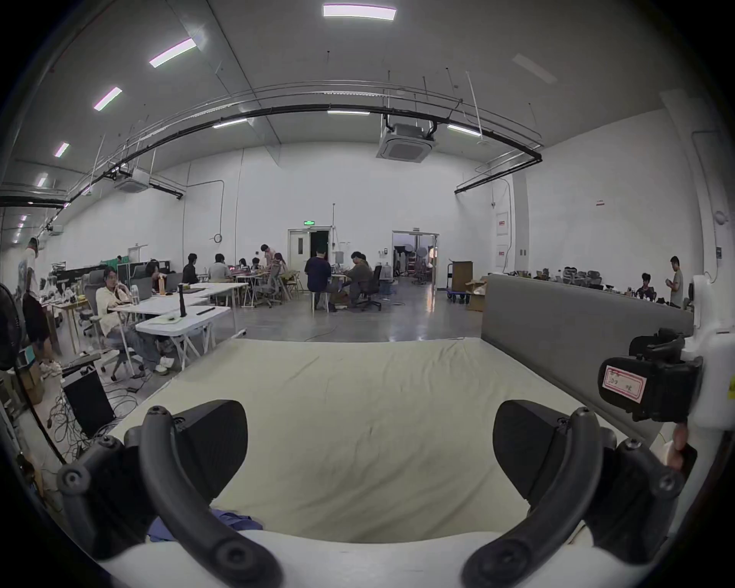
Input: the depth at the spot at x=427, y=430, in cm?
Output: 66.1 cm
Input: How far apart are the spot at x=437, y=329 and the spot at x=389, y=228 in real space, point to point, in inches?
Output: 177.9 in
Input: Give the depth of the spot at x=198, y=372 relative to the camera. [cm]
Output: 91.6 cm
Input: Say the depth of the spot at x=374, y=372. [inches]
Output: 43.3 in
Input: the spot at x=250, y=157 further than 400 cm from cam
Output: yes
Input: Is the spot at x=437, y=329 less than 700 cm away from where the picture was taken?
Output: yes
